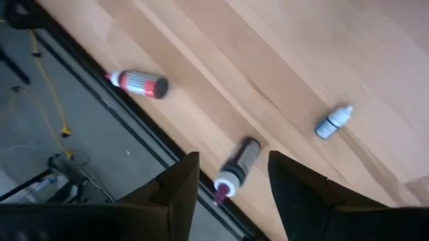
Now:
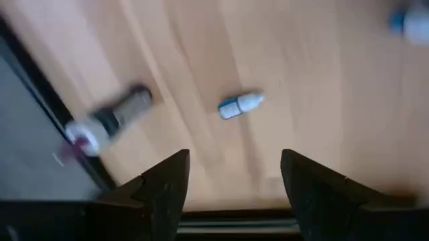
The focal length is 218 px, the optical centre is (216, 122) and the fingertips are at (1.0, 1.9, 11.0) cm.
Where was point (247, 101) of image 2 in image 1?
[339, 116]
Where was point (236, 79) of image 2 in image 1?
[319, 102]
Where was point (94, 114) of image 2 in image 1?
[223, 168]
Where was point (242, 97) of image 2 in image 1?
[331, 114]
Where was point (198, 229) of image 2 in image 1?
out of view
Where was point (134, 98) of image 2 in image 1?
[246, 148]
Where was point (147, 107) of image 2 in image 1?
[259, 152]
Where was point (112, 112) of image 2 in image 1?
[236, 162]
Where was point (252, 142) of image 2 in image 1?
[363, 151]
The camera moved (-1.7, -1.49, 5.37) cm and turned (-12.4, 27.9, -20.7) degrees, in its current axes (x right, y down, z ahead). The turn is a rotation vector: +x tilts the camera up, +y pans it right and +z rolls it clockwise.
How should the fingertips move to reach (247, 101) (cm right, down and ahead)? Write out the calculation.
In image 1: (339, 116)
Lens distortion: small
Without the rotation = (339, 116) rotated by (12.4, -27.9, 20.7) degrees = (227, 93)
Shift in x = 227 - 247 = -20 px
Pixels from centre = 227 - 216 = 11 px
Depth = (focal length * move right - pixels from centre * move ahead) / shift = (218 * (-1.7) - 11 * 5.37) / (-20) = (-370.6 - 59.07) / (-20) = -429.67 / (-20) = 21.5 cm
Right of the camera = (x - centre x) * depth / focal length = (247 - 216) * 21.5 / 218 = 3.1 cm
Down from the camera = (y - centre y) * depth / focal length = (101 - 122) * 21.5 / 218 = -2.1 cm
Offset = (right, down, depth) - fingertips = (3.1, -2.1, 21.5) - (1.0, 1.9, 11.0) = (2.1, -4.0, 10.5) cm
Between the fingers? no
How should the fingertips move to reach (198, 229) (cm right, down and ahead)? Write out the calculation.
In image 1: out of view, so can't triangulate
Estimated depth: about 33.3 cm
Right of the camera: about -2.8 cm
Down from the camera: about 16.5 cm
Offset = (right, down, depth) - fingertips = (-2.8, 16.5, 33.3) - (1.0, 1.9, 11.0) = (-3.8, 14.6, 22.3) cm
Between the fingers? no
